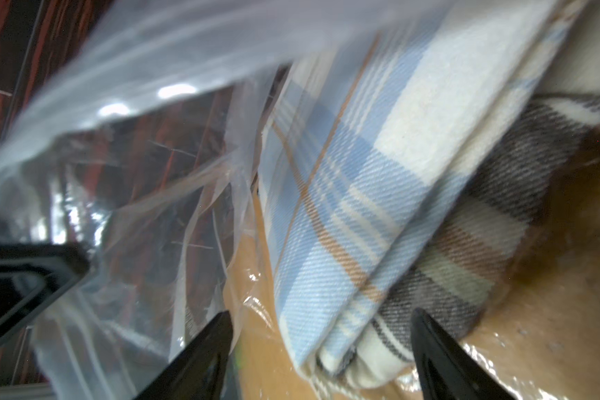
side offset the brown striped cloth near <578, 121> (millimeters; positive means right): 103
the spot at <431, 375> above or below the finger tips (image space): below
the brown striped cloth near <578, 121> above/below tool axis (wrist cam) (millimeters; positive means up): 70
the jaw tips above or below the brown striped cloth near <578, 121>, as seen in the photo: below
